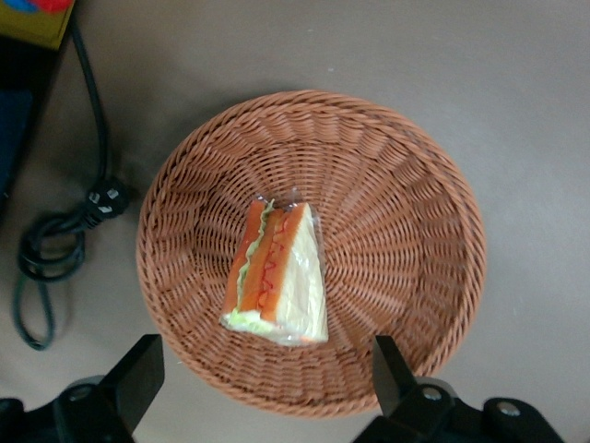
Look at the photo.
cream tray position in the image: no cream tray visible
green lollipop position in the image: no green lollipop in view
woven basket position in the image: x=406, y=204
pixel x=111, y=113 distance to camera: 33 centimeters
pixel of the sandwich: x=277, y=275
distance pixel x=240, y=225 to pixel x=156, y=401: 25 centimeters
